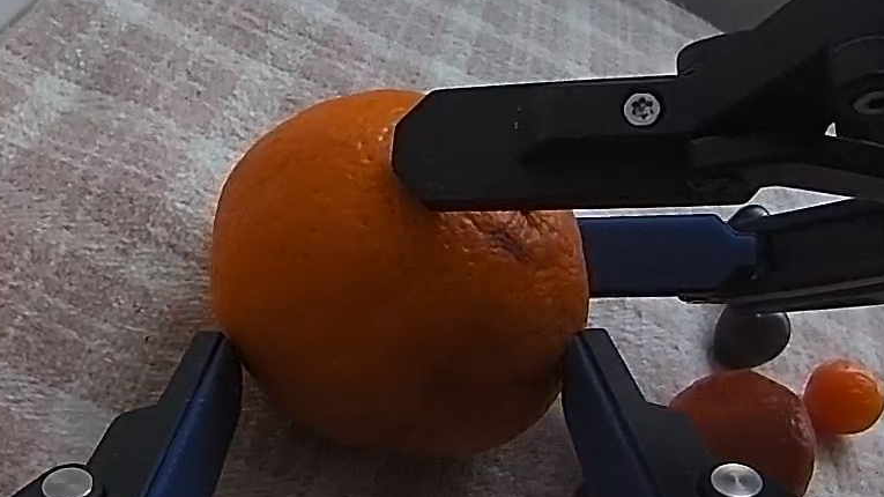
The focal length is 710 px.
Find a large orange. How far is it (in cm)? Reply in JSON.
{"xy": [393, 324], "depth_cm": 10.5}
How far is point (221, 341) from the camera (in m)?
0.113
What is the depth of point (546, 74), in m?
0.263
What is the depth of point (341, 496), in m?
0.127
